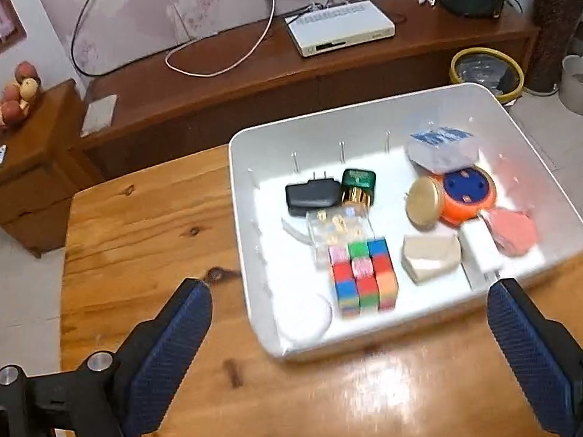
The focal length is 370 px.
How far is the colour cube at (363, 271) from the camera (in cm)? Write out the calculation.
Physical size ≈ 6.4 cm
Edges: (358, 242), (370, 310)
Size in pixels = √((370 - 358)² + (310 - 242)²) = 69 px
Distance = focal length × physical size / size in pixels = 370 × 6.4 / 69 = 34.3 cm
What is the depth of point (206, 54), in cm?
116.5
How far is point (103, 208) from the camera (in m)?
0.438
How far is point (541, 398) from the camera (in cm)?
7.1
